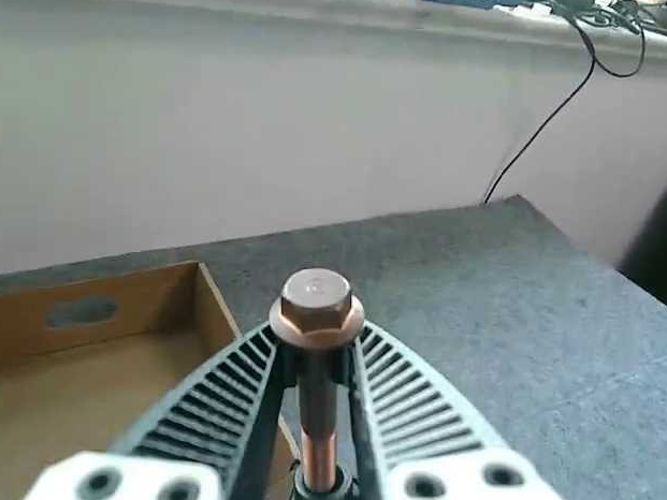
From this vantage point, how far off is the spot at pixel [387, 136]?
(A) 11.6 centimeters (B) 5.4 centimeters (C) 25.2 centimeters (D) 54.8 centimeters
(D)
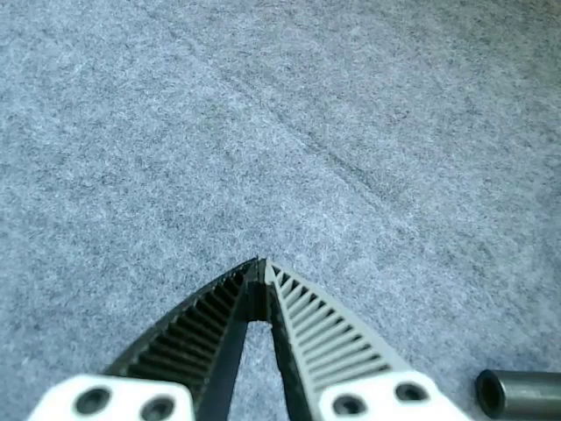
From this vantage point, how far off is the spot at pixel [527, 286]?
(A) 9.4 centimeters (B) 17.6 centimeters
(B)
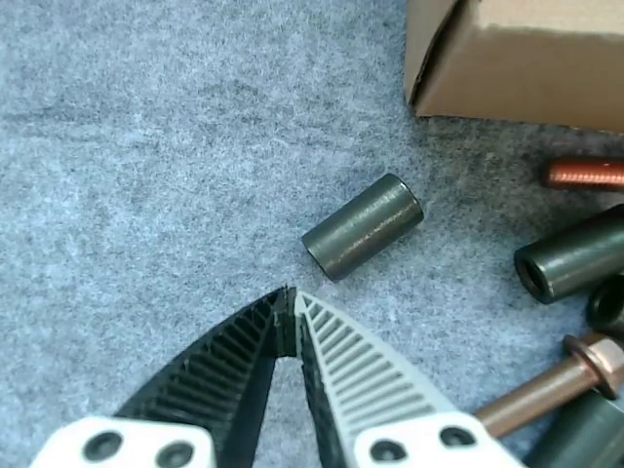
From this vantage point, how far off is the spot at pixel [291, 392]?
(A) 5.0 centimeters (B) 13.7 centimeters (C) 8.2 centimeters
(B)
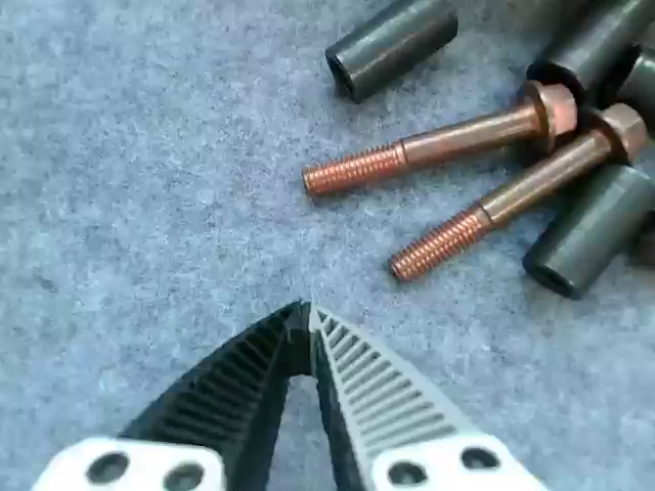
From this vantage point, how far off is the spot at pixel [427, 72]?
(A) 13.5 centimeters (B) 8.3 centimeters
(A)
